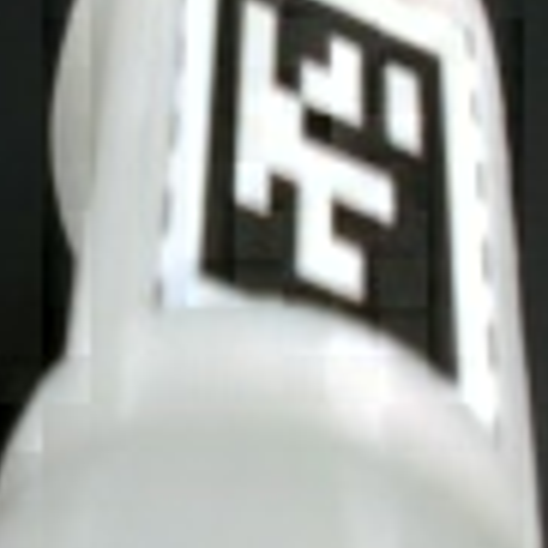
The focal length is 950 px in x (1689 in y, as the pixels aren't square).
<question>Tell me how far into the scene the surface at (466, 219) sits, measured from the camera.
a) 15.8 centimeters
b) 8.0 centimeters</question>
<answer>b</answer>
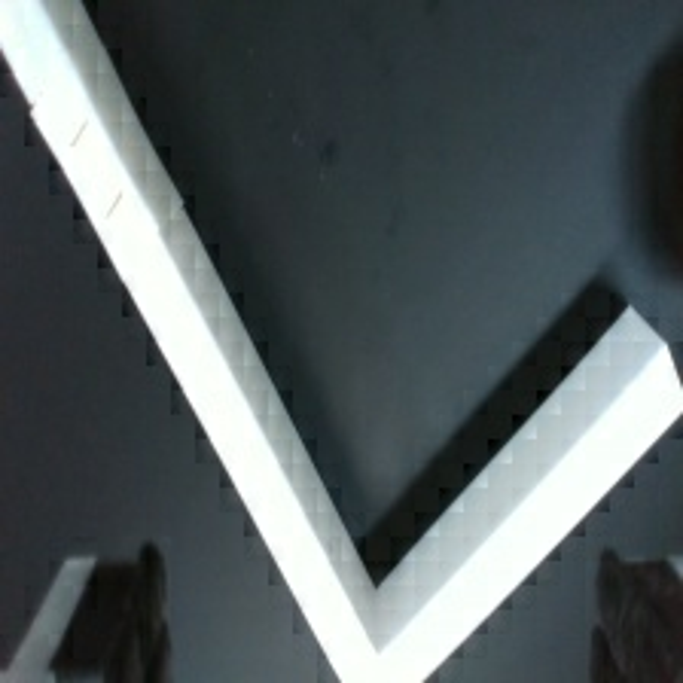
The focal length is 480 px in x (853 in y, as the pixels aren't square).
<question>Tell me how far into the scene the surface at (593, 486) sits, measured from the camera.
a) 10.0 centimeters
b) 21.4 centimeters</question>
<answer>b</answer>
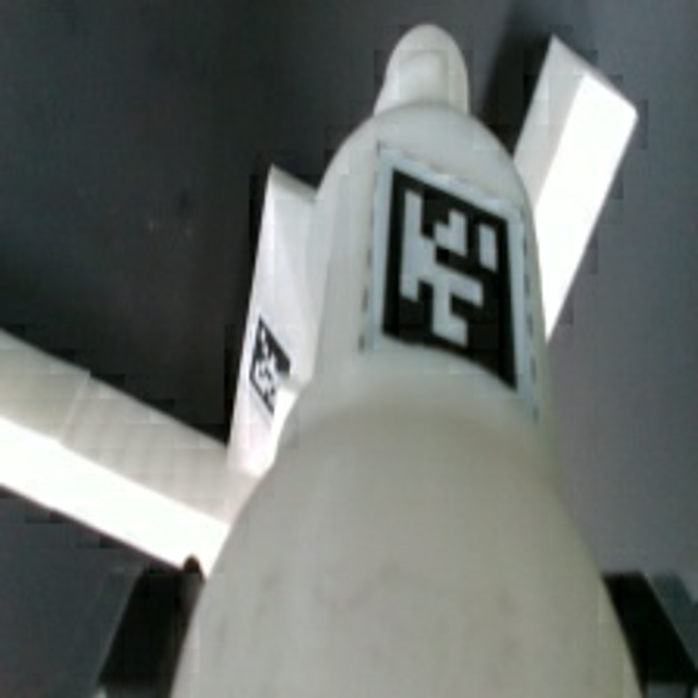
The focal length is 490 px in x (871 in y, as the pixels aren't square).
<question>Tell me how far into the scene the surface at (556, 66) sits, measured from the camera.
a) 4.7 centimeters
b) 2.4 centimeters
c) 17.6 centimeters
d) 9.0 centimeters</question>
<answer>c</answer>
